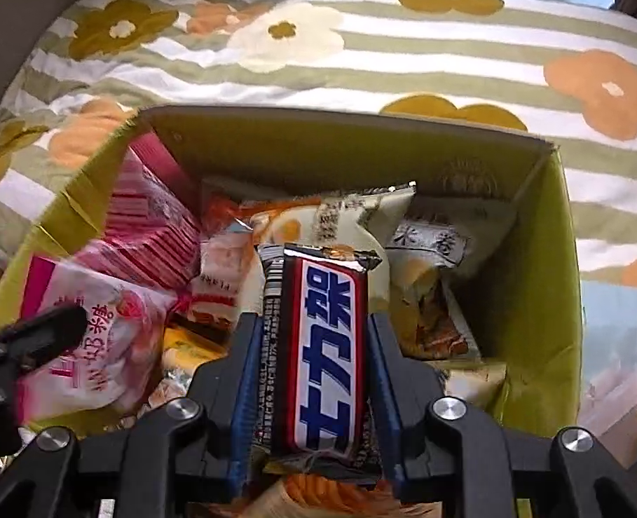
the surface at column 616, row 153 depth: 54.3 centimeters.
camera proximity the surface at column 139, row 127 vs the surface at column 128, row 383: The surface at column 128, row 383.
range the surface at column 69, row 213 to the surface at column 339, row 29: 74.6 centimeters.
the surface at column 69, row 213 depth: 26.5 centimeters.
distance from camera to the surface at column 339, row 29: 81.6 centimeters.
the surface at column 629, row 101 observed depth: 58.9 centimeters.
